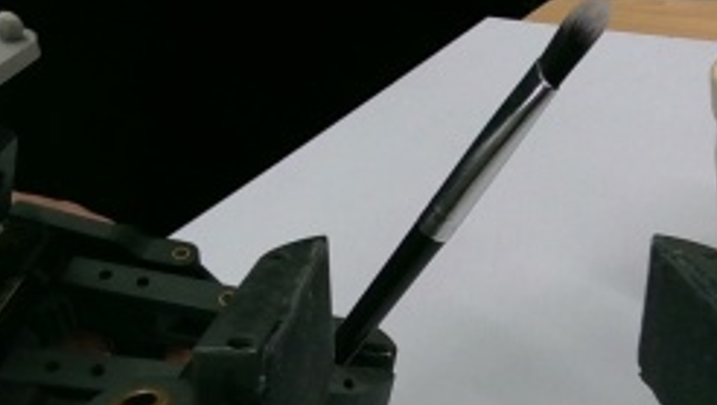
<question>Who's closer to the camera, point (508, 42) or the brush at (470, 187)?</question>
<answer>The brush at (470, 187).</answer>
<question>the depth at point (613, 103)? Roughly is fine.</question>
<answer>Approximately 41 cm.</answer>
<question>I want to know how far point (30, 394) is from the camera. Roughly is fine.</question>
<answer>Approximately 14 cm.</answer>
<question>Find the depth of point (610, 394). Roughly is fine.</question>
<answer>Approximately 24 cm.</answer>
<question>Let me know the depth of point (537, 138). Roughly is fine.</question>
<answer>Approximately 41 cm.</answer>
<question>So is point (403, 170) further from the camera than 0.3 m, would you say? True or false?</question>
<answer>True.</answer>
